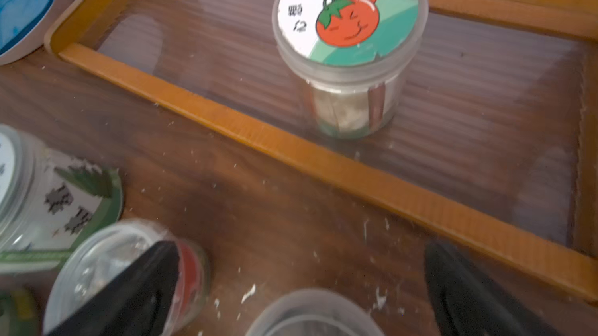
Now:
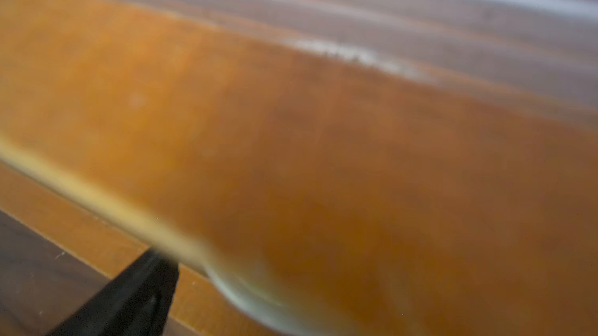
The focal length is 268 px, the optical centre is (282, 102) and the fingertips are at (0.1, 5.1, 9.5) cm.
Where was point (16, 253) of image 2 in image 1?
[144, 123]
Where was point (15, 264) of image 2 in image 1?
[144, 128]
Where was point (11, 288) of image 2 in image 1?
[143, 141]
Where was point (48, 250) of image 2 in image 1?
[164, 121]
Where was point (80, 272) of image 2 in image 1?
[186, 133]
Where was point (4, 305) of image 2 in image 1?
[141, 150]
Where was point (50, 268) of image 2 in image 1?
[167, 131]
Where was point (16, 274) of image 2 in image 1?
[145, 133]
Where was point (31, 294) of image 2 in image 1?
[156, 144]
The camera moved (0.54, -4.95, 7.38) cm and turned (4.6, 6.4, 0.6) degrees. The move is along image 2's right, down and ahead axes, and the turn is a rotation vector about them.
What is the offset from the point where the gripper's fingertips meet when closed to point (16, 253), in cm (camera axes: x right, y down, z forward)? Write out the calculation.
Same point in image 1: (144, 123)
Lens distortion: small
Corrected for the turn = (144, 123) rotated by (-4.6, -6.4, -0.6) degrees = (102, 149)
Shift in y = 149 − 253 = -104 px
Pixels from centre = 149 − 102 = 47 px
Depth = (focal length × move down − pixels from centre × move ahead) / shift = (268 × (-4.95) − 47 × 7.38) / (-104) = (-1326.6 − 346.86) / (-104) = -1673.46 / (-104) = 16.1 cm
Right of the camera ≈ -16.0 cm
Down from the camera ≈ 8.4 cm
From the fingertips = (right, down, depth) − fingertips = (-16.0, 8.4, 16.1) − (0.1, 5.1, 9.5) = (-16.1, 3.3, 6.6) cm
Would closing now pinch that exact spot? no
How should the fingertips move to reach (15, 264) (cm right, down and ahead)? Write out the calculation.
Same point in image 1: (144, 128)
Lens distortion: small, but non-square pixels can throw off triangulation
Estimated depth ≈ 16.9 cm
Right of the camera ≈ -16.9 cm
Down from the camera ≈ 9.5 cm
From the fingertips = (right, down, depth) − fingertips = (-16.9, 9.5, 16.9) − (0.1, 5.1, 9.5) = (-17.0, 4.4, 7.4) cm
Would closing now pinch that exact spot? no
